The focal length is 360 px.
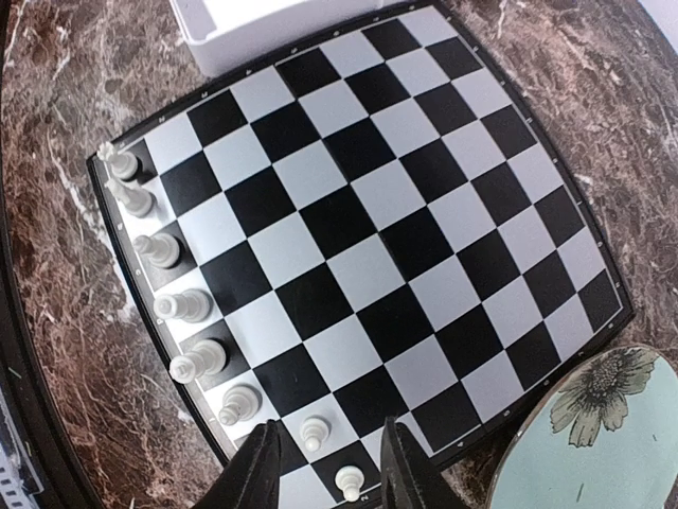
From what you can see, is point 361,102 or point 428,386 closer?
point 428,386

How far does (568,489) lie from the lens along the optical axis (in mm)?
181

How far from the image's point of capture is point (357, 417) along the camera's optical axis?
182 mm

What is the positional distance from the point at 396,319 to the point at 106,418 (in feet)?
0.657

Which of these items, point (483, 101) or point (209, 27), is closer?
point (483, 101)

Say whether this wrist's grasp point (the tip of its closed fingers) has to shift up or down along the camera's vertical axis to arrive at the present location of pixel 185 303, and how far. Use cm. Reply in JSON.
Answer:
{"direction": "up", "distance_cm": 2.9}

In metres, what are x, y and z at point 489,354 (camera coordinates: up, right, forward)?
(-0.056, 0.091, 0.187)

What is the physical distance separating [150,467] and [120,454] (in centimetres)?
2.4

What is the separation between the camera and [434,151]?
20.2 cm

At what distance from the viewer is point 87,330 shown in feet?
0.667

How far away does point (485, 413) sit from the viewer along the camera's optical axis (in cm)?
18.3

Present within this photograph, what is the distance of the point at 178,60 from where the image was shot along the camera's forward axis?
22.9 cm

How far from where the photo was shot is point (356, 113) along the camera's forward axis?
0.205m

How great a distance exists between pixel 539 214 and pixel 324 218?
0.132m

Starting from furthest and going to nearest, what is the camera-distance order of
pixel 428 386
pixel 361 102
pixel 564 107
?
pixel 564 107
pixel 361 102
pixel 428 386

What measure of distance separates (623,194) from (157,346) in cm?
34.5

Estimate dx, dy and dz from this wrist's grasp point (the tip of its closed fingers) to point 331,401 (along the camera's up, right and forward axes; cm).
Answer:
(-2.6, 0.1, 9.0)

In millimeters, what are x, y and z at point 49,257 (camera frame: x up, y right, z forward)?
(-1, -203, 209)

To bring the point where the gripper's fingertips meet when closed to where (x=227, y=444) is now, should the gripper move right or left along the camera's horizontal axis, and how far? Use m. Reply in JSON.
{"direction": "left", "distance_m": 0.058}

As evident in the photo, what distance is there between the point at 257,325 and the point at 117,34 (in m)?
0.272

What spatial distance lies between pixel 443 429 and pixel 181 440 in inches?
6.23

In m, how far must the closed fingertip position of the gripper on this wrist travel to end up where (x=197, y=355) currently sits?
0.092

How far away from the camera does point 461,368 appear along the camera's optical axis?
0.610 feet

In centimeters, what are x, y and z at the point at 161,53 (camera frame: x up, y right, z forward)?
(15.6, -13.0, 23.0)

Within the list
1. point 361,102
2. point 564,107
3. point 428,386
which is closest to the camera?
point 428,386

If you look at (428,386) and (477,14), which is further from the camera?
(477,14)

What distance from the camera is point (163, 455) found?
0.193m
